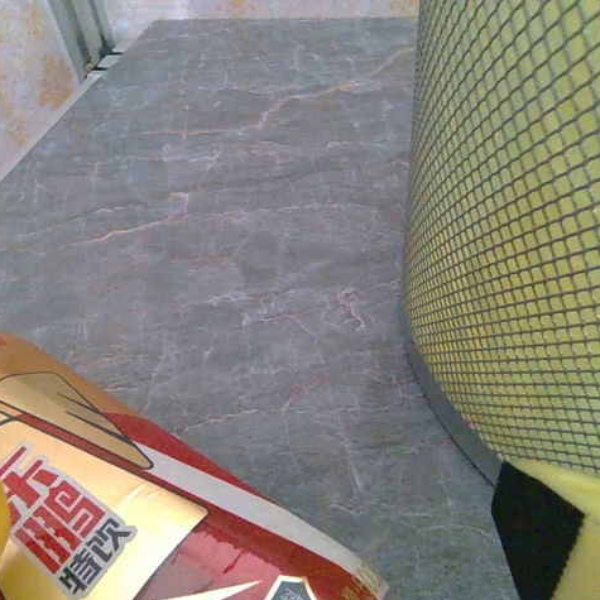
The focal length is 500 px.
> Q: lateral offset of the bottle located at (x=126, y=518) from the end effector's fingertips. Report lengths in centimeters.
left: 2.5 cm
